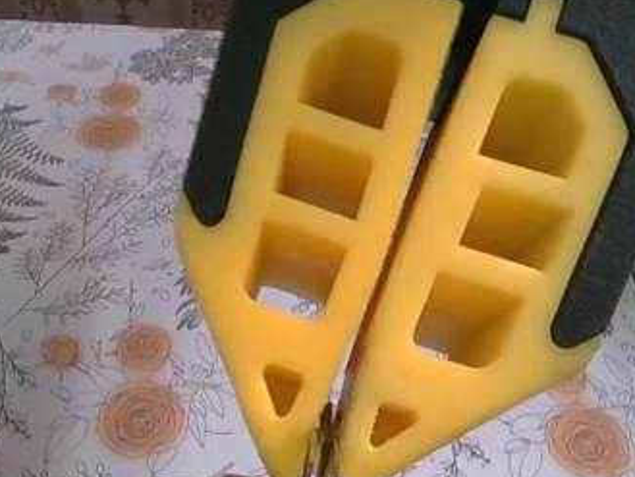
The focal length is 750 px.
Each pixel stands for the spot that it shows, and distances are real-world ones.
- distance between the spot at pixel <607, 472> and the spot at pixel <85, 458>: 23 cm
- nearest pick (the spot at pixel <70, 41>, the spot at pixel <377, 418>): the spot at pixel <377, 418>
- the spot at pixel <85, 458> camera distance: 31 cm
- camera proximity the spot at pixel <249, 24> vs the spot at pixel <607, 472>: the spot at pixel <249, 24>
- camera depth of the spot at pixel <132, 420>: 33 cm
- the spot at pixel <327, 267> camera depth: 10 cm
